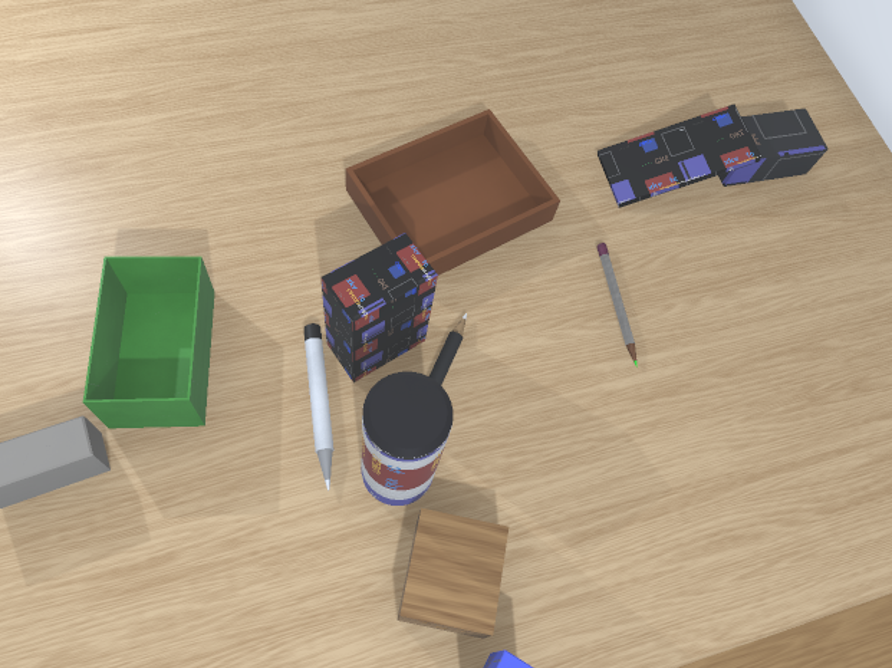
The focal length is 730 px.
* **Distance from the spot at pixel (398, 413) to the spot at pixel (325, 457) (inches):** 5
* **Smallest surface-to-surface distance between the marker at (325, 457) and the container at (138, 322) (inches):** 3
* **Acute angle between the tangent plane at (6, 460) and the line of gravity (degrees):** 90
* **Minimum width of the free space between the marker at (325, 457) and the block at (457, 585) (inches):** 3
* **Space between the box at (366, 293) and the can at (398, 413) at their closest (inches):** 2
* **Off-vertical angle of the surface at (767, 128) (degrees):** 90
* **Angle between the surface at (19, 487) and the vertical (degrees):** 1
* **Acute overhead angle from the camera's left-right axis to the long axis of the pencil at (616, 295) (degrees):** 80
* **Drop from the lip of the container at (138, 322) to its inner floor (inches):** 2
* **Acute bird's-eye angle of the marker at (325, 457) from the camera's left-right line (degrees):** 81
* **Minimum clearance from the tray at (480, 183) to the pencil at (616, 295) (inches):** 2
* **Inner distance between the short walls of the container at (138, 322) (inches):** 4
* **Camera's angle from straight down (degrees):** 26
